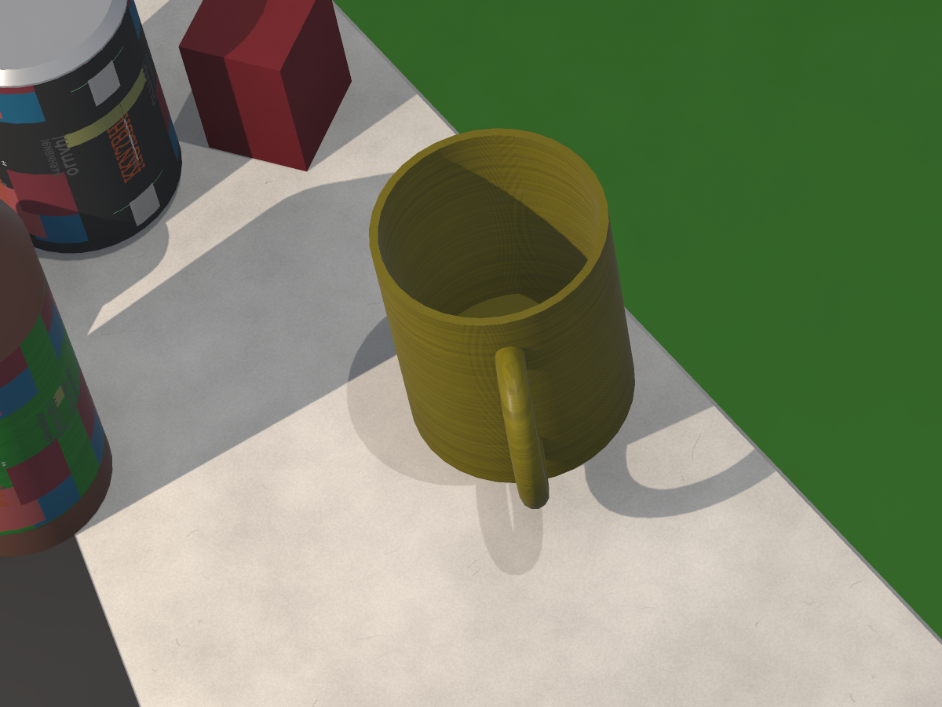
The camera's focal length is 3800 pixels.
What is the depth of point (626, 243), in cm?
234.2
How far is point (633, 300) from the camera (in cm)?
231.8
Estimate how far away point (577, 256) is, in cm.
133.2
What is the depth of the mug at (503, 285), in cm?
134.9
